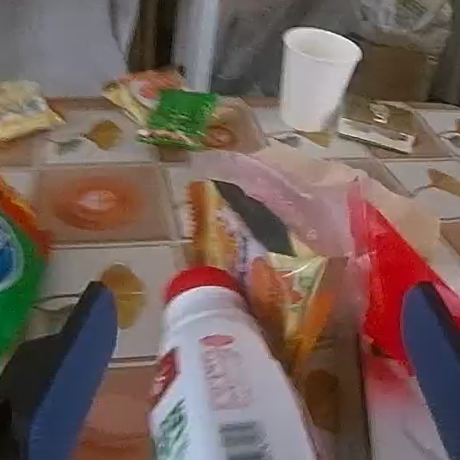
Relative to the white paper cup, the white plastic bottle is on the left in the image.
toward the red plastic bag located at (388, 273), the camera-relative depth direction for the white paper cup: closer
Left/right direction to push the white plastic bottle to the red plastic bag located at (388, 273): right.
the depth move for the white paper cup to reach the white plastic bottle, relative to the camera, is closer
